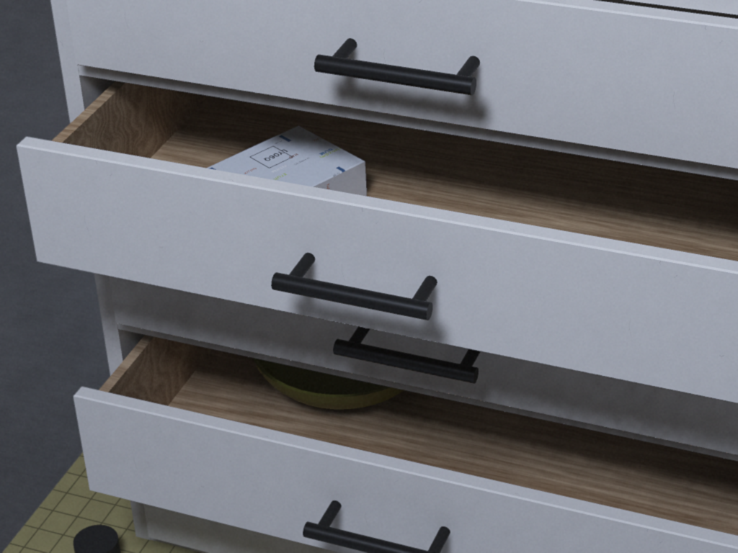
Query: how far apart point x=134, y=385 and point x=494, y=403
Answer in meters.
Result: 0.29 m.
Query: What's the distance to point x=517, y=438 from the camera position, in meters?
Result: 1.33 m.
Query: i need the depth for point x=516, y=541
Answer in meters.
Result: 1.16 m.
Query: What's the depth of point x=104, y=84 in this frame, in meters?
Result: 1.22 m.
